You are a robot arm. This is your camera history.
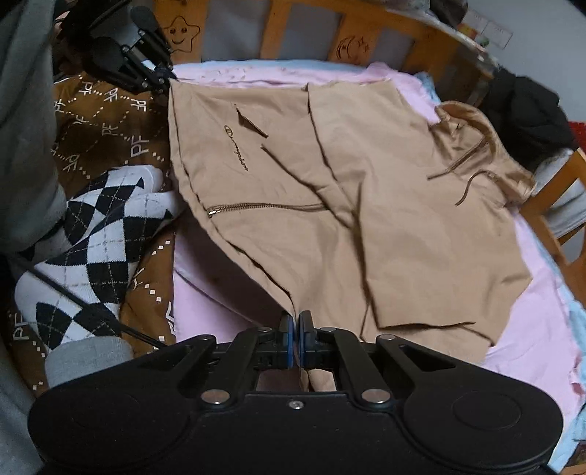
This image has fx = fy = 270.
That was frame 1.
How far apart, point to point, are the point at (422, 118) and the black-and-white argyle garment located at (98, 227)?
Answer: ~23.1 inches
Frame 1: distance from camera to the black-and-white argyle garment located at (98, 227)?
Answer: ~7.9 inches
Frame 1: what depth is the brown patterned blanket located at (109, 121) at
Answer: ~11.3 inches
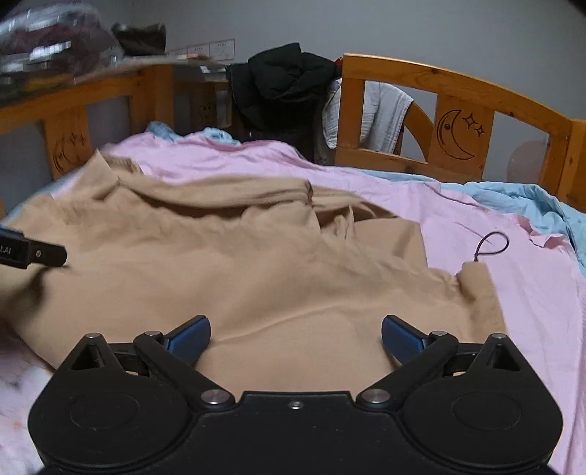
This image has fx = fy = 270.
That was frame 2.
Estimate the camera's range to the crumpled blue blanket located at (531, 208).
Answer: ~14.6 inches
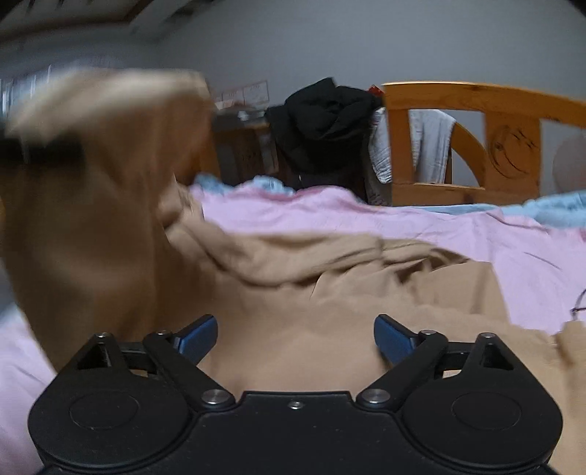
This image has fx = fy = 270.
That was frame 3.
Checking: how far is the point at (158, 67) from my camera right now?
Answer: ~99.5 inches
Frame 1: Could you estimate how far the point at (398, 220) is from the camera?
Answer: ~12.5 inches
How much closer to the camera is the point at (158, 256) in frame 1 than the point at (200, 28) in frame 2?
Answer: 64.6 inches
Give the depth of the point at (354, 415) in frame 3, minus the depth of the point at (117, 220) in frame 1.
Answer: -5.9 inches
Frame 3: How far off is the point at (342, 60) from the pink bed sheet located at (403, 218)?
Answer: ~78.6 inches
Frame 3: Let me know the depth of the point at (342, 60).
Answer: ~69.5 inches
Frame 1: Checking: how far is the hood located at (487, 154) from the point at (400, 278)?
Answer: ~15.6 inches
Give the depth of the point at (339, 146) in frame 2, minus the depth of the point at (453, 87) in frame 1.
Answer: -9.2 inches
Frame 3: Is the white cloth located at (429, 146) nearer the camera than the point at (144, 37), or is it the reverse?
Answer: the white cloth located at (429, 146)
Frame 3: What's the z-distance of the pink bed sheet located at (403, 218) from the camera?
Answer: ~15.7 inches
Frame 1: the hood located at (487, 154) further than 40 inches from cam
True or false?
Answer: false
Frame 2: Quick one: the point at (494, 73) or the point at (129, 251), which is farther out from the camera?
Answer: the point at (494, 73)
